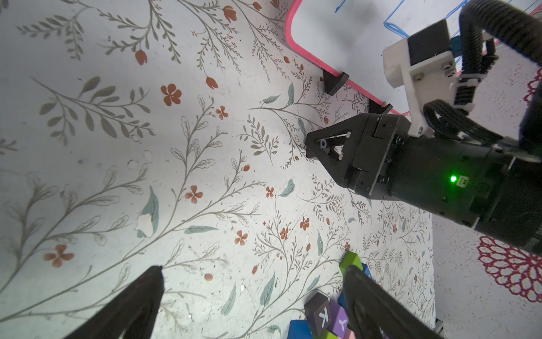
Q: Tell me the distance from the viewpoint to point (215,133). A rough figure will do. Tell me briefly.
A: I'd estimate 178 millimeters.
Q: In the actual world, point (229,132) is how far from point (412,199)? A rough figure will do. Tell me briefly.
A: Best guess: 178 millimeters.
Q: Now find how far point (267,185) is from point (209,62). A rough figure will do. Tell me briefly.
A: Looks like 129 millimeters.
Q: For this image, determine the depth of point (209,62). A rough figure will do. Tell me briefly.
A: Approximately 178 millimeters.
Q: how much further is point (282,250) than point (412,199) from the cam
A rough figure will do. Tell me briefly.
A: Roughly 49 millimeters farther from the camera.
